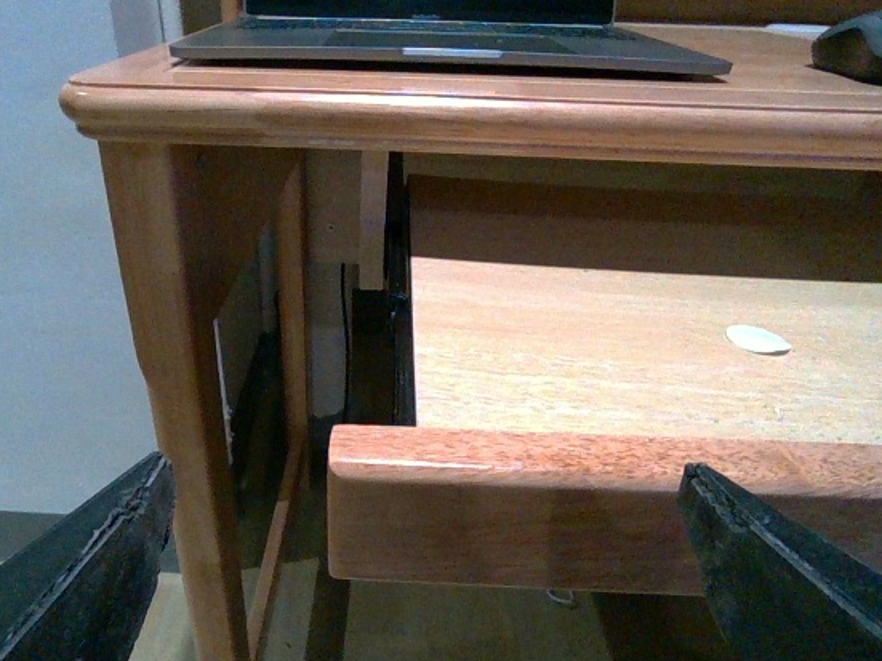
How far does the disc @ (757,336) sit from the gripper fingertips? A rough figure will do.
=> 24 centimetres
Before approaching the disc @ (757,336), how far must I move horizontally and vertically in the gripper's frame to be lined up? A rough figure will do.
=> right 16 centimetres, then down 6 centimetres
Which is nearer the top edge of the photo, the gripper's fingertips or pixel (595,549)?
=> the gripper's fingertips
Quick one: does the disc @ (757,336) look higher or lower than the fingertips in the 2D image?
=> higher
